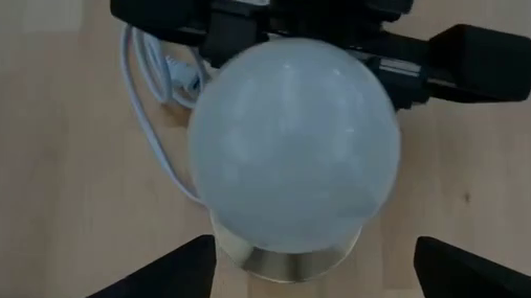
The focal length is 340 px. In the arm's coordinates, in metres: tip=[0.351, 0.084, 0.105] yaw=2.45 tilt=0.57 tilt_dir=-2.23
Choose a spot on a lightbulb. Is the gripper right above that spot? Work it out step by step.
Lightbulb: at (294, 141)
Going straight down, the gripper lands at: (313, 248)
Offset right in the picture ~ -0.006 m
Offset up in the picture ~ 0.026 m
Picture right, in the arm's axes = (cos(yaw), sin(yaw)) = (cos(2.45), sin(2.45)) = (-0.770, 0.638)
Picture up, in the arm's axes = (-sin(yaw), cos(yaw)) = (-0.638, -0.770)
Move = offset right * picture right + offset up * picture up = -0.006 * (-0.770, 0.638) + 0.026 * (-0.638, -0.770) = (-0.012, -0.024) m
Goal = tip + move = (0.351, 0.084) + (-0.012, -0.024) = (0.339, 0.060) m
Distance to move = sqrt((-0.012)**2 + (-0.024)**2) = 0.027 m
Lined up (within 0.02 m)? 0.027 >= 0.02, so no
